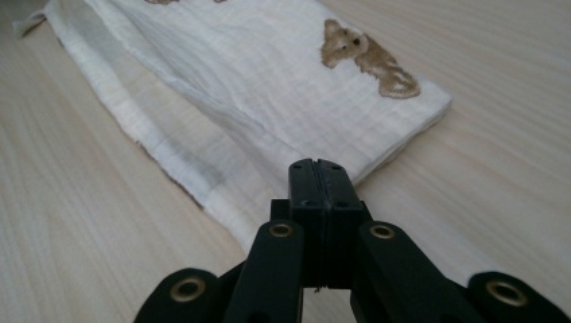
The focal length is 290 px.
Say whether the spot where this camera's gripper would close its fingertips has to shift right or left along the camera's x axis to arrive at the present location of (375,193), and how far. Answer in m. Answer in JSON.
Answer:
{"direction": "right", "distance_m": 0.037}

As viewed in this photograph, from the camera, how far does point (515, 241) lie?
0.13m

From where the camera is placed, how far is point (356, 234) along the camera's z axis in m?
0.07

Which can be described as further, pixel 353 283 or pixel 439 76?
pixel 439 76

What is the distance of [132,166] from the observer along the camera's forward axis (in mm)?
166

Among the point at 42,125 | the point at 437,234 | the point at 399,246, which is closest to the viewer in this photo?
the point at 399,246

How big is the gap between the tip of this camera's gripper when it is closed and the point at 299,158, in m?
0.04

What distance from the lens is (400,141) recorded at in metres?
0.16

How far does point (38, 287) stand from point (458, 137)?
226 mm

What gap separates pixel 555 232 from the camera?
0.445 feet

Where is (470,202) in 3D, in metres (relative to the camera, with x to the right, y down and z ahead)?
(0.093, 0.021, 0.145)

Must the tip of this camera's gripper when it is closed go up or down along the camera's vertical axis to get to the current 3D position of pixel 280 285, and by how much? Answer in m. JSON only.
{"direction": "down", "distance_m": 0.016}

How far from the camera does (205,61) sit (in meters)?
0.20

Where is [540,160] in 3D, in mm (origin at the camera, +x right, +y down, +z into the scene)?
(136, 0, 154)

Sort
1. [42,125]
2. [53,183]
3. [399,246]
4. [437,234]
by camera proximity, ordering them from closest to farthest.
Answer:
[399,246]
[437,234]
[53,183]
[42,125]

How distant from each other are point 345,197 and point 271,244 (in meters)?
0.03

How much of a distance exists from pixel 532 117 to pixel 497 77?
3.4 cm

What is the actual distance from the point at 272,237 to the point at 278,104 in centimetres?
12.3

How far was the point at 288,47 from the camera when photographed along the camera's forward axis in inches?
7.87

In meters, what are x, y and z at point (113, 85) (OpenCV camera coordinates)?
(-0.114, -0.051, 0.194)

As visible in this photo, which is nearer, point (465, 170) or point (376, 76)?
point (465, 170)

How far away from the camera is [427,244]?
0.14m

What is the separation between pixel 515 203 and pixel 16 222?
0.25 metres

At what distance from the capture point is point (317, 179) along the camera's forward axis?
0.302 feet

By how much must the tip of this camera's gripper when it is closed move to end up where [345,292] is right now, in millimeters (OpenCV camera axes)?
(17, 50, 12)

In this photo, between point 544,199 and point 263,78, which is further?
point 263,78
